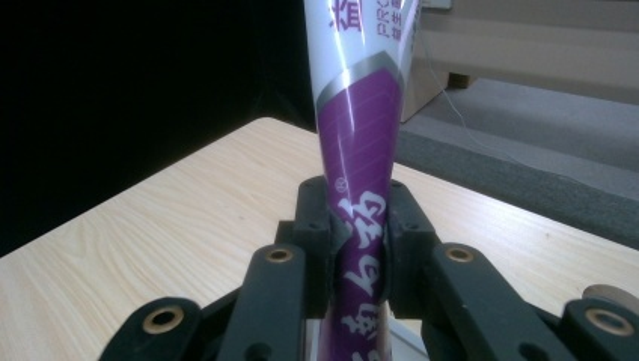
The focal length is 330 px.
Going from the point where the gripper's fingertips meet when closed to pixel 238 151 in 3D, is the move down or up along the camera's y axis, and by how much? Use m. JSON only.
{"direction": "up", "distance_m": 0.053}

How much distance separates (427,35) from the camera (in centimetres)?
135.4

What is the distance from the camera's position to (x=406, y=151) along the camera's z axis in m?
1.491

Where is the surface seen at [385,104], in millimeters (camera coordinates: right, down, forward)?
(17, -19, 83)

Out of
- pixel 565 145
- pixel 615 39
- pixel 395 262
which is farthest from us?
pixel 565 145

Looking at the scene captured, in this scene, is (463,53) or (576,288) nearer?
(576,288)

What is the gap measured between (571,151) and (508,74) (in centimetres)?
47.9

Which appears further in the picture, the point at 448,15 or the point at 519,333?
the point at 448,15

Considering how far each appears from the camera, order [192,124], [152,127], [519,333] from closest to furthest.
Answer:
[519,333] → [152,127] → [192,124]

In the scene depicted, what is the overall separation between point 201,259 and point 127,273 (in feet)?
0.262

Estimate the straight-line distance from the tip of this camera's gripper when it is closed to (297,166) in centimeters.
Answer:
37.2

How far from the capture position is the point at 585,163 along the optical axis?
1.336 m

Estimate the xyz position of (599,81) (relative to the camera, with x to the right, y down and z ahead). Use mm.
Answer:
(951, -335, 1104)

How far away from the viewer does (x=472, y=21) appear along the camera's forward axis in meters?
1.226

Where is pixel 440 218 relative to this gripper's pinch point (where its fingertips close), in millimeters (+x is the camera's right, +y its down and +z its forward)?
(133, 38, 268)

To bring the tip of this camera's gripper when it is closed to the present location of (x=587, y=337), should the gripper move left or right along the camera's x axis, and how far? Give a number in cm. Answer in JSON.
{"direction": "right", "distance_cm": 3.4}

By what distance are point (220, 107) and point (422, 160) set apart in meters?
0.884

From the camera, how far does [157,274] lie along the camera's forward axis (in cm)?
34.9

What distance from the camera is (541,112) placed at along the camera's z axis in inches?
65.35

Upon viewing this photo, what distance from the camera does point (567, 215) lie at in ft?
3.728

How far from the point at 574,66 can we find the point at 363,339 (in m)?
1.425

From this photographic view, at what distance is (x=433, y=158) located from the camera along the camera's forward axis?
1.432 meters

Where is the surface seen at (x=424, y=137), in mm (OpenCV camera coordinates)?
(503, -204, 1564)

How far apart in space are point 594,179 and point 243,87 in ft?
4.444

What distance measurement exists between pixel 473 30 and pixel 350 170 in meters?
1.412

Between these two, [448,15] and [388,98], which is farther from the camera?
[448,15]

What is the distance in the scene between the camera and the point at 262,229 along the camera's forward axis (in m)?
0.390
